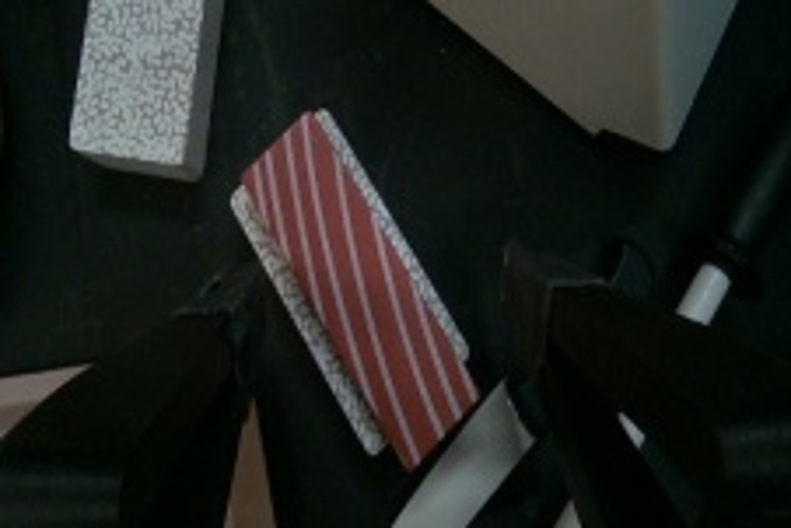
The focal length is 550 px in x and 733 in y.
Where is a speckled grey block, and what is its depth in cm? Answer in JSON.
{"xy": [155, 15], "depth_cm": 14.5}
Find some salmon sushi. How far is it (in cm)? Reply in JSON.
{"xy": [351, 281], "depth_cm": 12.6}
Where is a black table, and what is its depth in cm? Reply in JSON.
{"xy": [15, 260], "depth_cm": 15.0}
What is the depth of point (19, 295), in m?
0.149
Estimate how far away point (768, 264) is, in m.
0.148
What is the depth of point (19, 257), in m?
0.151
